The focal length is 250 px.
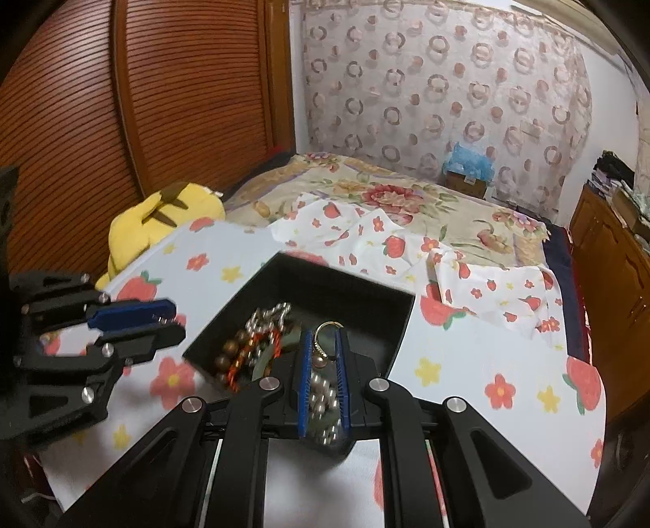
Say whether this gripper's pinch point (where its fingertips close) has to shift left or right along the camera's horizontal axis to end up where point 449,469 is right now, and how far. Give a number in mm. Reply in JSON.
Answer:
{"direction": "right", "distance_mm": 36}

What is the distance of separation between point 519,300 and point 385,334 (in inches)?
21.95

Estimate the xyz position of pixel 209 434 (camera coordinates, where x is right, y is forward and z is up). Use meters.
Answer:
(-0.039, 0.065, -0.054)

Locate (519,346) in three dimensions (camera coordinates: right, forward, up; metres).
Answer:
(0.205, 0.195, -0.076)

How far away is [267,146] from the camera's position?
3.818 ft

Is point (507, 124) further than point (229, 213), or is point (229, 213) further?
point (507, 124)

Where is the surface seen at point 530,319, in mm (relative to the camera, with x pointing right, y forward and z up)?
(486, 432, -105)

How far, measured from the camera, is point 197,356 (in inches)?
6.37

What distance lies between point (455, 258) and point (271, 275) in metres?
0.572

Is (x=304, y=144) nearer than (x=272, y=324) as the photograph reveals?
No

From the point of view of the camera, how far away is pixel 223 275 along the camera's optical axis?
0.295 meters

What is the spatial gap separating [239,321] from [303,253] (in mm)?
138

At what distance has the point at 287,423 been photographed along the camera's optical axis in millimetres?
67

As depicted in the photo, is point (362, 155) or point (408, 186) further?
point (362, 155)

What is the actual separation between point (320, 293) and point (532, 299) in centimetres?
65.5

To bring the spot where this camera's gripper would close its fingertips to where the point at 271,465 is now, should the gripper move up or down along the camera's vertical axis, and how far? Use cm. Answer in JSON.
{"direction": "down", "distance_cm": 10.5}

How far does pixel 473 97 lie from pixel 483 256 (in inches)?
53.55

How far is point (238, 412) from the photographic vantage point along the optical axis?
65 mm

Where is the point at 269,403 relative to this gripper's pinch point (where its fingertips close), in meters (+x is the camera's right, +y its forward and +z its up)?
(-0.019, -0.054, -0.007)

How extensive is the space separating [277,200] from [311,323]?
0.795 metres

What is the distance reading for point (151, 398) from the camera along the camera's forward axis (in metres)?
0.174

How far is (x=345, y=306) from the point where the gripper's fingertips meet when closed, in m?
0.092

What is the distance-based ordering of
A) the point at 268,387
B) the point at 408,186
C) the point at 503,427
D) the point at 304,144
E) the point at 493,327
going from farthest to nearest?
the point at 304,144 → the point at 408,186 → the point at 493,327 → the point at 503,427 → the point at 268,387

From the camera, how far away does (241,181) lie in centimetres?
103.7

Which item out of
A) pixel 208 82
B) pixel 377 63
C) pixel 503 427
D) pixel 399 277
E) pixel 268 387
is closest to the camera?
pixel 268 387

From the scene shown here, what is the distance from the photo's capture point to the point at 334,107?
1754mm

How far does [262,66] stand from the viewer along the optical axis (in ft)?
2.828
